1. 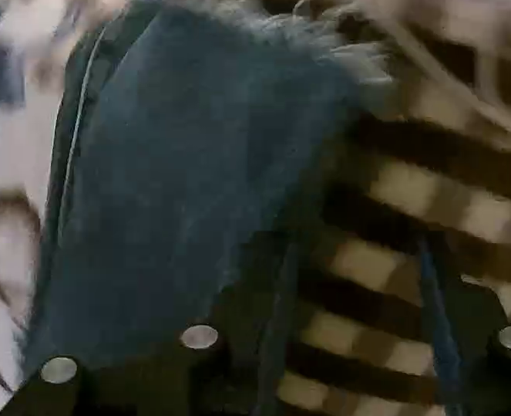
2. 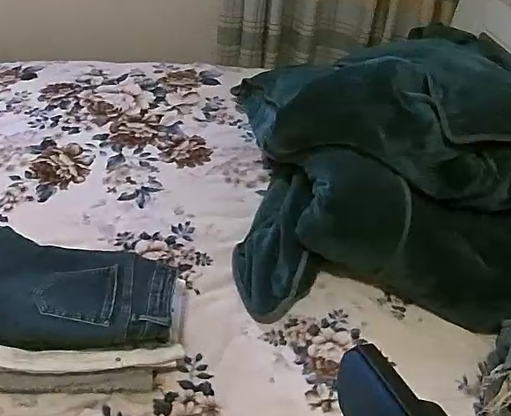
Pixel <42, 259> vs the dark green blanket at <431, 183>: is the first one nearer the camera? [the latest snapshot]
yes
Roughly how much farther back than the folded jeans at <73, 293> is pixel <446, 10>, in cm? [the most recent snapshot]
Pixel <446, 10> sits 97.5 cm further back.
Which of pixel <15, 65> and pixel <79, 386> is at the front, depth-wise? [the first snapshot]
Pixel <79, 386> is in front.
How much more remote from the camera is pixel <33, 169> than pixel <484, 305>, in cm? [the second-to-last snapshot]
Looks like 21.2 cm.
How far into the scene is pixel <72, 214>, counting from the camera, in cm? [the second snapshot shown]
Around 98.7 cm.
